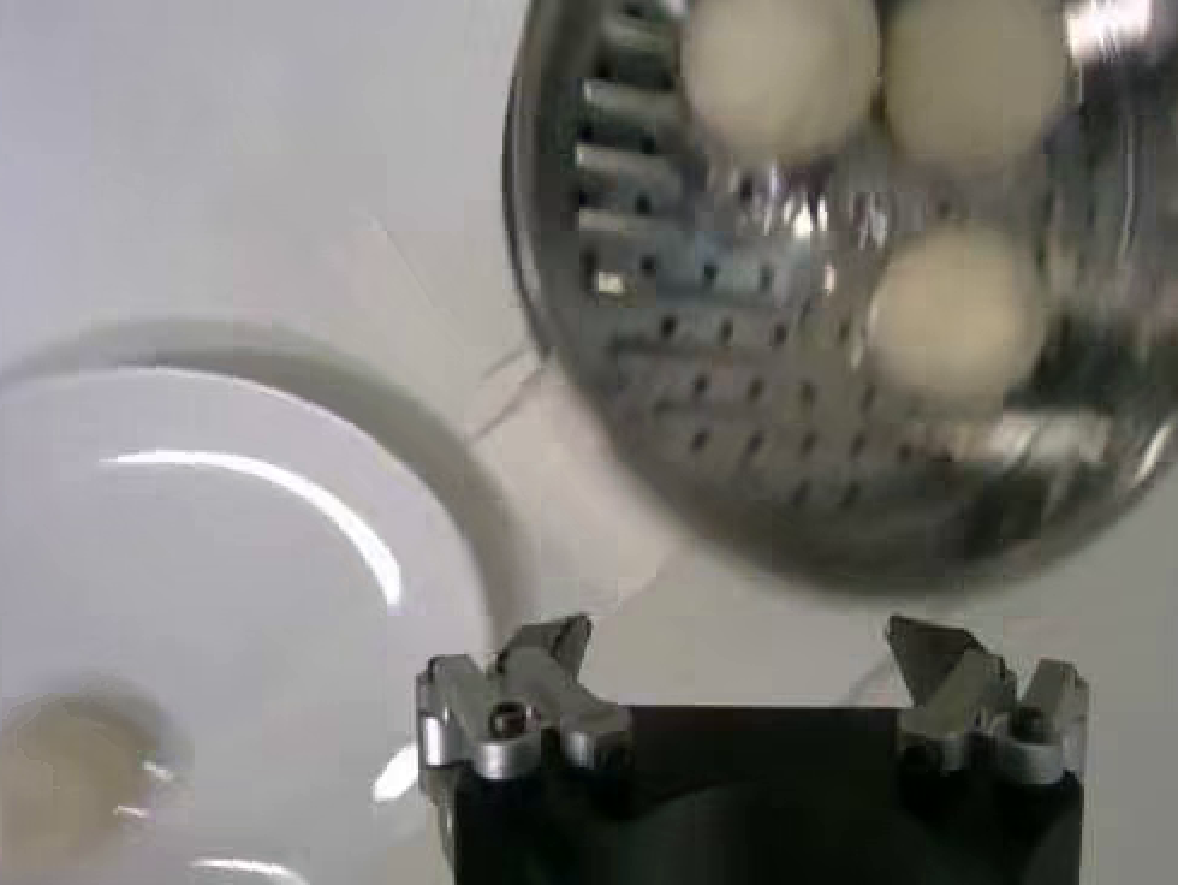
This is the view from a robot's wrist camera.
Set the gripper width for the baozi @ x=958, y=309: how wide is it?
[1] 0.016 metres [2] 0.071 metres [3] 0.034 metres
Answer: [2]
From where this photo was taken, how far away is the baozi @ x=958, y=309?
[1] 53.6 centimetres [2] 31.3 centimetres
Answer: [2]
